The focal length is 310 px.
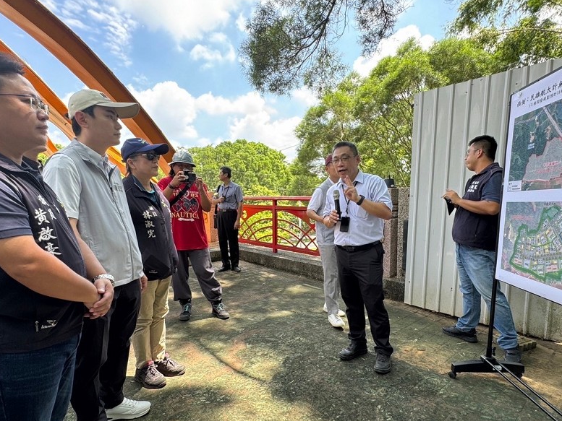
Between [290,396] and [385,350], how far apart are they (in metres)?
0.82

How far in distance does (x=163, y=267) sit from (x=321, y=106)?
16939 mm

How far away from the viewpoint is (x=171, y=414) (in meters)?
2.05

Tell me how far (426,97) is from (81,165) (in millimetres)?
3336

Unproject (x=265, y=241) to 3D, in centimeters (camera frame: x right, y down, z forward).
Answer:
(-32, 63, 641)

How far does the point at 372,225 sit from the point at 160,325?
5.96 ft

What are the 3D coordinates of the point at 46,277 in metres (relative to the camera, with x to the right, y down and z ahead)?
(-0.75, 0.21, 1.03)

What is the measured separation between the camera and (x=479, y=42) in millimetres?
8780

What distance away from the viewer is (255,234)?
6.65 meters

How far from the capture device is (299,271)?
5.24m

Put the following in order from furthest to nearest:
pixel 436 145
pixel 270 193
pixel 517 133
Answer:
1. pixel 270 193
2. pixel 436 145
3. pixel 517 133

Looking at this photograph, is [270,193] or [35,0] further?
[270,193]

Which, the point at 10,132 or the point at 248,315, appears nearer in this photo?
the point at 10,132

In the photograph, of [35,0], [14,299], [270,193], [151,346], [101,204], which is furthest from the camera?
[270,193]

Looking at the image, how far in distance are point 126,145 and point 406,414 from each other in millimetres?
2578

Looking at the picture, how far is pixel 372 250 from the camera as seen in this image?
8.00 ft

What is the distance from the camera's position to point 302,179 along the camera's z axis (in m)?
21.0

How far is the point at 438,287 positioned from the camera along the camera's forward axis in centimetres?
338

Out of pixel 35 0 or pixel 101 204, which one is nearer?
pixel 101 204

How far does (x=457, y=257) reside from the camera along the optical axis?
9.26ft

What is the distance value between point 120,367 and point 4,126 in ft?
5.07

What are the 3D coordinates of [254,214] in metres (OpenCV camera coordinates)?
(-0.54, 0.07, 6.66)

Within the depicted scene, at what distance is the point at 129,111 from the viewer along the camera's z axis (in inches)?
74.0
